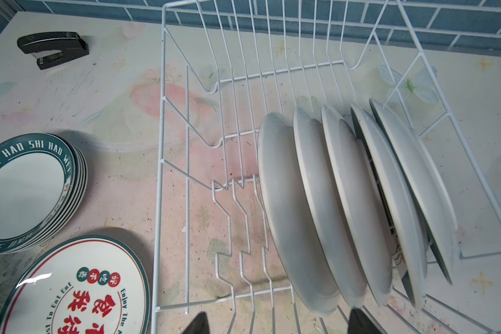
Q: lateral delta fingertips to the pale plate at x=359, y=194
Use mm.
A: 62 to the right
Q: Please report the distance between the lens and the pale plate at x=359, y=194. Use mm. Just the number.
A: 157
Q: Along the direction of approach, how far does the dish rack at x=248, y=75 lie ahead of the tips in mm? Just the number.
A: 410
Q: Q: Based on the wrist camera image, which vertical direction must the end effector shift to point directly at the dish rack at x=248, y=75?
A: up
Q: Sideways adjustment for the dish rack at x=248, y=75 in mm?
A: 47 to the left
